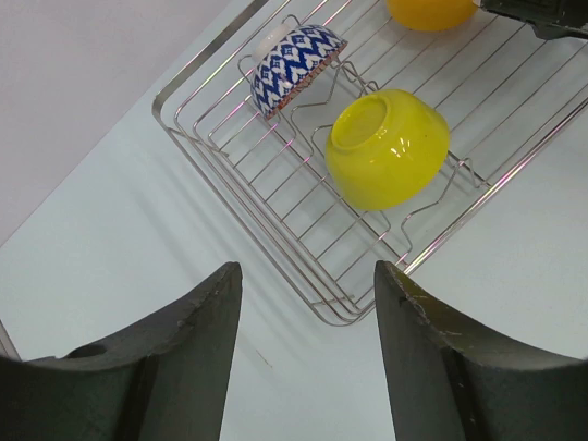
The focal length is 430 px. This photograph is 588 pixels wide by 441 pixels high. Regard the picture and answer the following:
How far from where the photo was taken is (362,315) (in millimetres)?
410

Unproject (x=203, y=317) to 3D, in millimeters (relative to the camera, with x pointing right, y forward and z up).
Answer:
(-21, 100, -23)

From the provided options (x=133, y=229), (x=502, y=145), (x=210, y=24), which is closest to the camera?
(x=502, y=145)

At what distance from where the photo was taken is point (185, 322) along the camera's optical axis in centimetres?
9.2

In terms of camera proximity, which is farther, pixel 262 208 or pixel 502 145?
pixel 262 208

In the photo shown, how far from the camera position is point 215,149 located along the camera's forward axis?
1.680ft

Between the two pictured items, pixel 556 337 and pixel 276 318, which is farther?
pixel 276 318

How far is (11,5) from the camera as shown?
0.431m

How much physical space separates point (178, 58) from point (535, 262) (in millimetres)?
504

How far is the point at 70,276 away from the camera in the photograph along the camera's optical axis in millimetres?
550

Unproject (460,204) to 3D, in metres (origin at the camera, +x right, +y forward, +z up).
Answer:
(0.163, 0.411, 0.016)

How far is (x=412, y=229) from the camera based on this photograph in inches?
16.49

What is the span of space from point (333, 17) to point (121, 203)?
0.351 m

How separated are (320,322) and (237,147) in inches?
8.95

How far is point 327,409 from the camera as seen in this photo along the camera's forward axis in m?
0.403

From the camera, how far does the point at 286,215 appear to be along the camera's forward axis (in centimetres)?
46.6

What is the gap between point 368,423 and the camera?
0.389 meters

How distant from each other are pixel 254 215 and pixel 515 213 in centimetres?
25.5

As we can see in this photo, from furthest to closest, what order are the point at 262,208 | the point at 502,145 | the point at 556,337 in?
the point at 262,208
the point at 502,145
the point at 556,337

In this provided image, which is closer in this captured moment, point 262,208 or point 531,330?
point 531,330

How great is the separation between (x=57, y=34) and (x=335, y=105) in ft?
1.040

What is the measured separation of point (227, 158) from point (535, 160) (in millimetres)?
332

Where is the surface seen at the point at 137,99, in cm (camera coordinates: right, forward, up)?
(-21.4, 58.9, 16.5)
